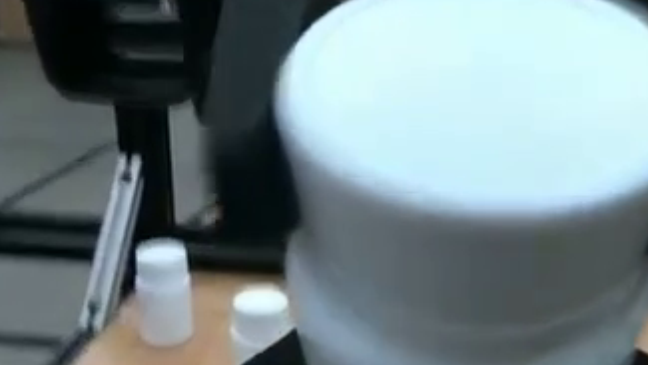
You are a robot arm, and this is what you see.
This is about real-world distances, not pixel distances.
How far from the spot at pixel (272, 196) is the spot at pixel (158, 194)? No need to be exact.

~22 in

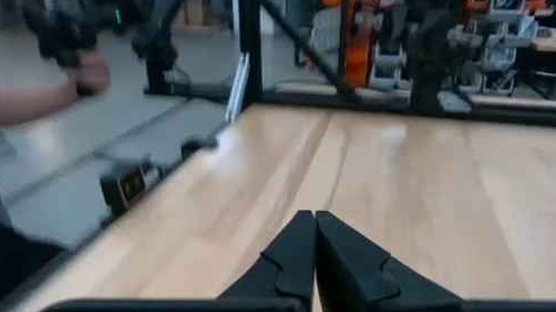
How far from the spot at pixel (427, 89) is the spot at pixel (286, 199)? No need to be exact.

~17 in

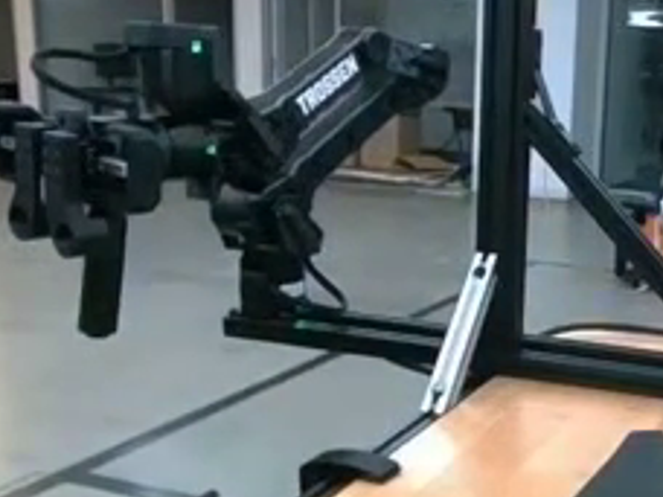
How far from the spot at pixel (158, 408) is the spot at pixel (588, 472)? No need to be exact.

~98 in

